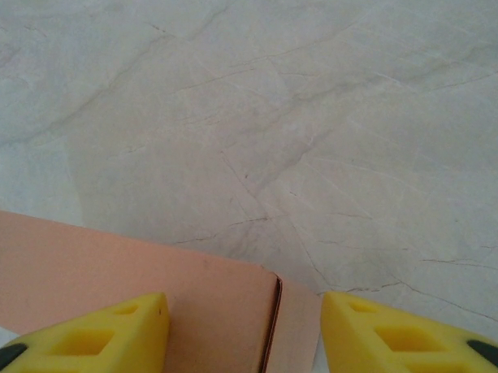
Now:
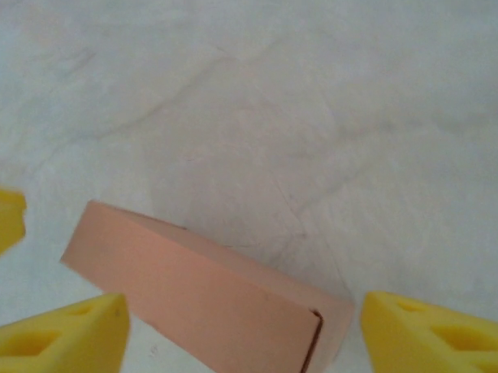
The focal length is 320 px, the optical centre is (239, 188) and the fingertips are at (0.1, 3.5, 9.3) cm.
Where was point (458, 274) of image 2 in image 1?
[440, 239]
